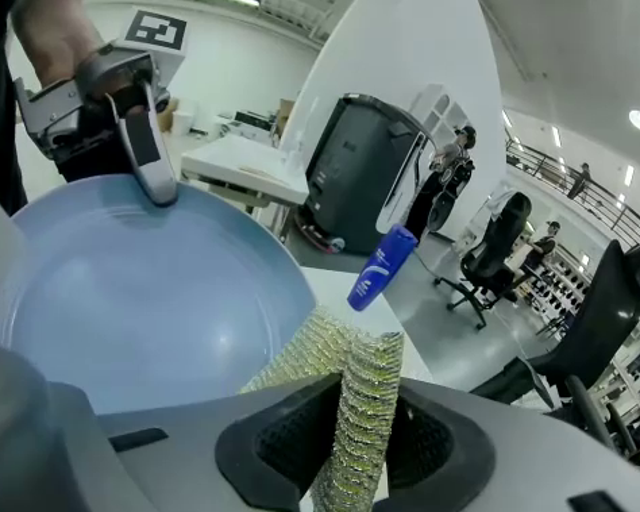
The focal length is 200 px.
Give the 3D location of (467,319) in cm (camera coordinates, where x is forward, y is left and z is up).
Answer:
(150.5, -134.2, -57.1)

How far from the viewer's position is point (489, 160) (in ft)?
8.71

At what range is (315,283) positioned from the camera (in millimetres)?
411

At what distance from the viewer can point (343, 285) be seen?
0.43 metres

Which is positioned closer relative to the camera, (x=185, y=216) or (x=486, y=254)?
(x=185, y=216)

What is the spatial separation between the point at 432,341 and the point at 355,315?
3.758 ft

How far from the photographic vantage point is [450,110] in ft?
6.38

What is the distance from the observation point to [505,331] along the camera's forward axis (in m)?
1.58

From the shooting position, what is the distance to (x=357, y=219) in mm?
1383

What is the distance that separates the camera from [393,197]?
53.11 inches

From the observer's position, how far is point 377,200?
1330 mm

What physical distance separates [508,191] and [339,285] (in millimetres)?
1715

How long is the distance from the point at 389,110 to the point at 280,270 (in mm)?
1237

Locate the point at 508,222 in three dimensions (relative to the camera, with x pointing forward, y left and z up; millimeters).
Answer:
(1161, -1414, 300)

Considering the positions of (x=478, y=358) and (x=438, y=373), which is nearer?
(x=438, y=373)

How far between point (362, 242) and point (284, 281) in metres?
1.38

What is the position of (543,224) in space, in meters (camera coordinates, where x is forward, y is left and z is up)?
(3.006, -5.022, 0.885)

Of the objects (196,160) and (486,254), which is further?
(486,254)

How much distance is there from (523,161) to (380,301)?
642.1cm

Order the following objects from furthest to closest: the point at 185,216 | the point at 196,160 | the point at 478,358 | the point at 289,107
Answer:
the point at 289,107 → the point at 478,358 → the point at 196,160 → the point at 185,216

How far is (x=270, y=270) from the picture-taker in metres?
0.20

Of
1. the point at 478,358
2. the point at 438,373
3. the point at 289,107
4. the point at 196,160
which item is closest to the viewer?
the point at 196,160

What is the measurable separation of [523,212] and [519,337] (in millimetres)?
1664
